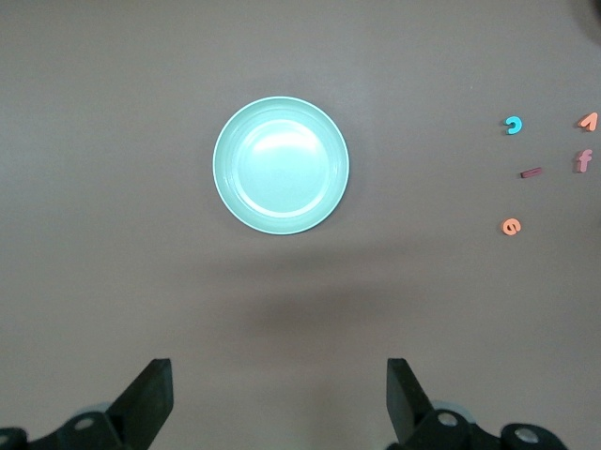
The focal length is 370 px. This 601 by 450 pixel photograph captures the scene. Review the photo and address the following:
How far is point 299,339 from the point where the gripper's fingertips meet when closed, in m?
0.439

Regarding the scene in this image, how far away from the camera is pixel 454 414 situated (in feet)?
0.340

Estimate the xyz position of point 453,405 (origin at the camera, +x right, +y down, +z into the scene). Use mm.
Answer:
(249, 294, 600)

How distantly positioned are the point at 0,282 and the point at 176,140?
1.223 feet

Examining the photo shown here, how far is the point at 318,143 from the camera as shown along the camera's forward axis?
21.03 inches

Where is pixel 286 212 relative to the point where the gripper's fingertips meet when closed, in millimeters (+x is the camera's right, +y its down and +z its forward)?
(-15, -87, 386)

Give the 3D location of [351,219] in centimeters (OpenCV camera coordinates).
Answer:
(7.4, -1.4, 55.8)

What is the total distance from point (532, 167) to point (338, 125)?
0.979ft

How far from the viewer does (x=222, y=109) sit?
53.5cm

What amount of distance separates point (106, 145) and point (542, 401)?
0.808 meters

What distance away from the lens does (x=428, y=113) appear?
0.531 m

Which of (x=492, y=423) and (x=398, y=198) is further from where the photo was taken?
(x=492, y=423)

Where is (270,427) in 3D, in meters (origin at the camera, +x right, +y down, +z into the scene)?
(-0.055, 0.338, 0.614)

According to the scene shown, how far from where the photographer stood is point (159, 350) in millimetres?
595

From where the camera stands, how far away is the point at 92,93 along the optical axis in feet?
1.753

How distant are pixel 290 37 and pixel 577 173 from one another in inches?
18.57

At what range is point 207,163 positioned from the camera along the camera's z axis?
548 millimetres

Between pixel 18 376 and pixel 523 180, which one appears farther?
pixel 18 376

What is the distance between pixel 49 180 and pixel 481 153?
65.8 centimetres

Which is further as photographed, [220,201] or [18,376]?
[18,376]

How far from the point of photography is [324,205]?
538 mm

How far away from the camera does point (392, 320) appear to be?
58.0 centimetres

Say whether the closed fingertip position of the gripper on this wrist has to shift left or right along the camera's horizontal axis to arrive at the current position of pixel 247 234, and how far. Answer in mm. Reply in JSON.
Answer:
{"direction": "left", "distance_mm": 76}

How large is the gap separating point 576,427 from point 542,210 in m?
0.375

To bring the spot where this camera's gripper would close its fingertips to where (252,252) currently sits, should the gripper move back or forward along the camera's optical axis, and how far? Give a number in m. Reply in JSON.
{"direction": "forward", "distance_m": 0.403}
